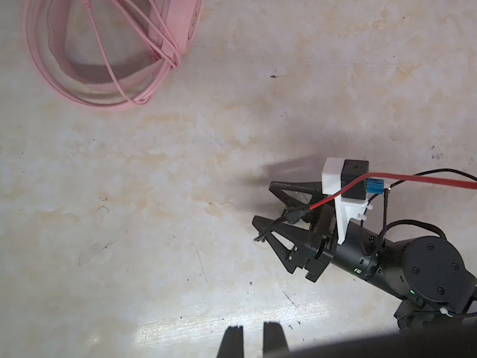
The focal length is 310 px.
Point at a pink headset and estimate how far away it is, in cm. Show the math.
Location: (110, 18)
Edge pixels: (22, 26), (203, 1)
Span in the image = √((203 − 22)² + (26 − 1)²) = 183 px
True span ≈ 23.8 cm
Distance = focal length × true span ÷ span in the image = 310 × 23.8 ÷ 183 = 40.3 cm
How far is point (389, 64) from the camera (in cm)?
53.5
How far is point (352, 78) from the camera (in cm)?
51.4
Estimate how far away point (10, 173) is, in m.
0.38
